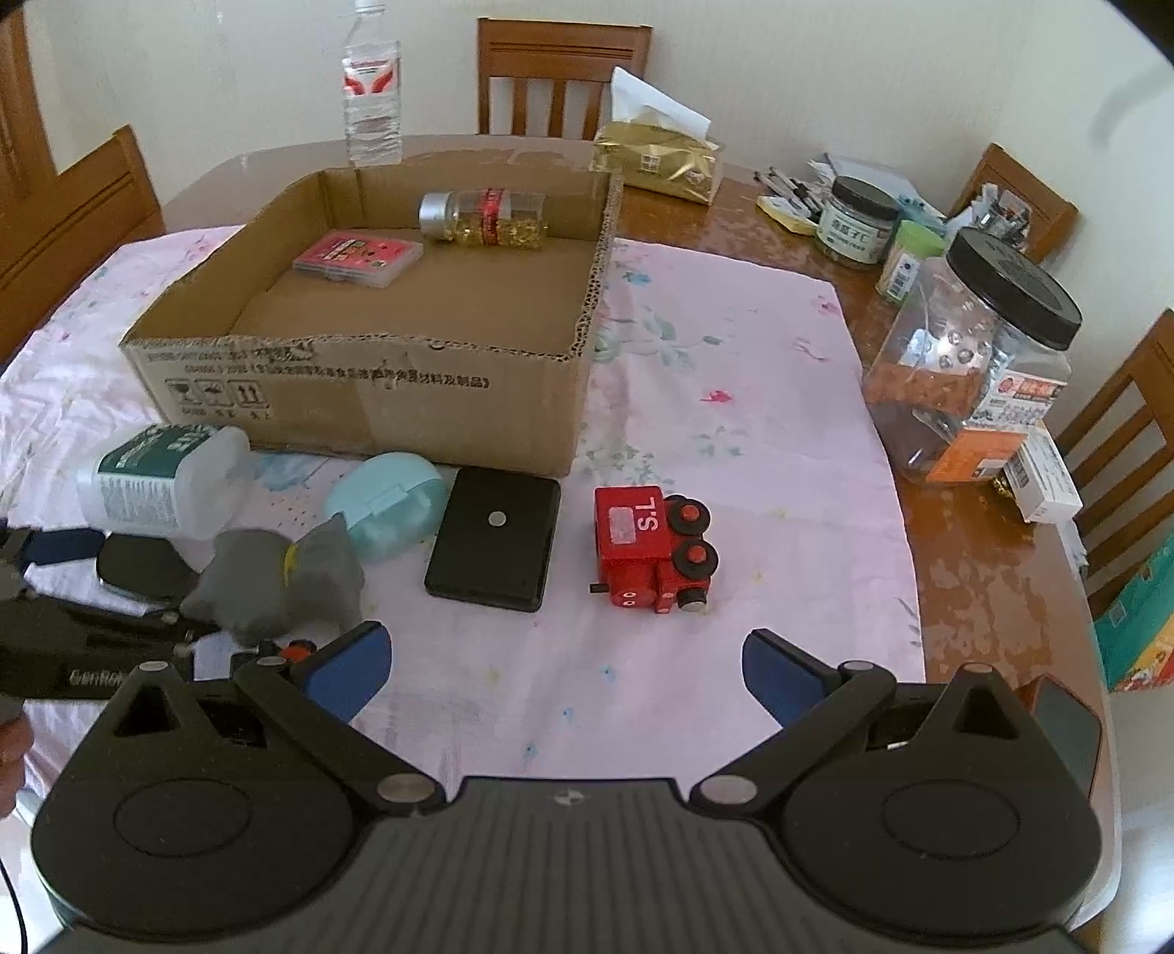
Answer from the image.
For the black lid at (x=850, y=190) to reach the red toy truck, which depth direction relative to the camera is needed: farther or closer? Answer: closer
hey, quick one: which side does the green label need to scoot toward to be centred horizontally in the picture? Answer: right
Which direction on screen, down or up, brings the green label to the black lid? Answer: up
